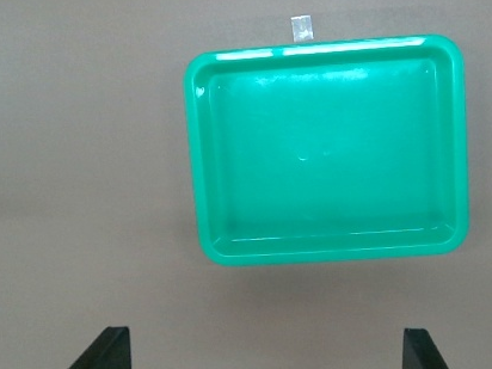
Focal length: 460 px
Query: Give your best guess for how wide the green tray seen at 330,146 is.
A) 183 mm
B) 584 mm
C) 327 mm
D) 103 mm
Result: C
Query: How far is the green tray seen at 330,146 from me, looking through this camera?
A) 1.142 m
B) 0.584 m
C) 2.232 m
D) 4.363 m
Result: B
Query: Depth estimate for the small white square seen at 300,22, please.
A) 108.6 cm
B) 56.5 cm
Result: B
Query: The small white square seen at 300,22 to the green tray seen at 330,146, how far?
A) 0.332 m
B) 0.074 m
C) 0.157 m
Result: C
